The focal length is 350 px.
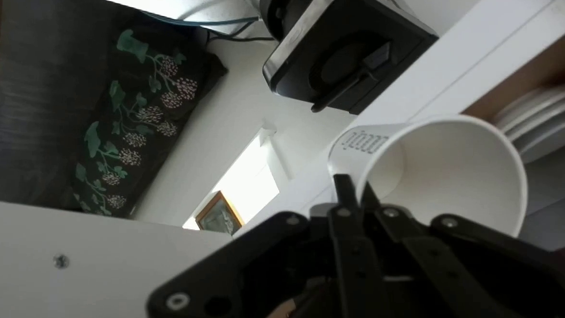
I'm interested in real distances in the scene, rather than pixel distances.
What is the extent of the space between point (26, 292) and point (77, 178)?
1.549 metres

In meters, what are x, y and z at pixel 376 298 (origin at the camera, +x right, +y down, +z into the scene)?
(0.021, 0.031, 0.077)

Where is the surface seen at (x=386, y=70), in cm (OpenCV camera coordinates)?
(14.8, -12.6, 50.4)

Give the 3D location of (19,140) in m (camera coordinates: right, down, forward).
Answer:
(-0.992, -0.069, 1.342)

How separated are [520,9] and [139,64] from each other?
3.608 ft

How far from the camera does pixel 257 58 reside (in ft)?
3.115

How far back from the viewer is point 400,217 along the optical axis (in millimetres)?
124

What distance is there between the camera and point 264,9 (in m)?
0.533

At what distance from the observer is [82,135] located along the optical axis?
56.25 inches

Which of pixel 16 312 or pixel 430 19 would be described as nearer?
pixel 16 312

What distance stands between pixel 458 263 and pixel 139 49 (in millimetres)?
1157

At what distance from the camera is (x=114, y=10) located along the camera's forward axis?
1063 millimetres

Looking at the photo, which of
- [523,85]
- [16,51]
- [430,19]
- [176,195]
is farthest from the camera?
[176,195]

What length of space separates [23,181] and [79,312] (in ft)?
5.400

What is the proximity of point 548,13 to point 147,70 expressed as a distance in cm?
109.0

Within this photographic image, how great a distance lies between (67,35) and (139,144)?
39.4 centimetres

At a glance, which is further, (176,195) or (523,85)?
(176,195)

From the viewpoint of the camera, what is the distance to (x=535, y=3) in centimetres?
19.6

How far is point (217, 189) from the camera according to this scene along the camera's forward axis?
1105 mm

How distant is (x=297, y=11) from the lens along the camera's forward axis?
0.468 meters

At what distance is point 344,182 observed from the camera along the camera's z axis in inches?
6.12

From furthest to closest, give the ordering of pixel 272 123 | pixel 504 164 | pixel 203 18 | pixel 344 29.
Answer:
pixel 272 123 → pixel 203 18 → pixel 344 29 → pixel 504 164

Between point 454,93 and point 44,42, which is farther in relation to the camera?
point 44,42
